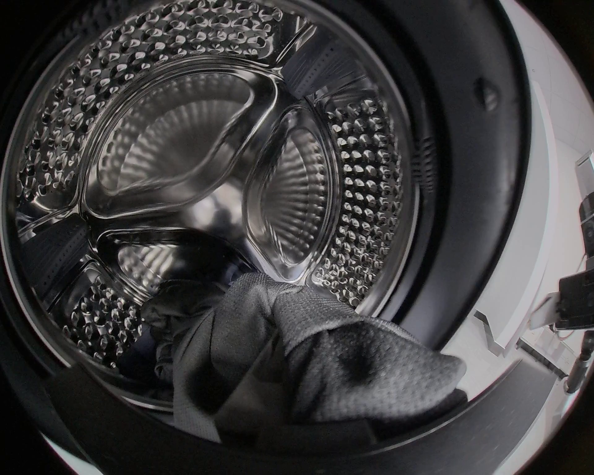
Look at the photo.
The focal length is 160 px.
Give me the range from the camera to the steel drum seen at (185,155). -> Depth: 18.3 cm.
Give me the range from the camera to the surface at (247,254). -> Depth: 28.3 cm.
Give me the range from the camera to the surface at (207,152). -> Depth: 19.3 cm.
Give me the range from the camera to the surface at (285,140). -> Depth: 25.9 cm.
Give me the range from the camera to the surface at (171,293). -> Depth: 17.0 cm.
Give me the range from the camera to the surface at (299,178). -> Depth: 31.4 cm.
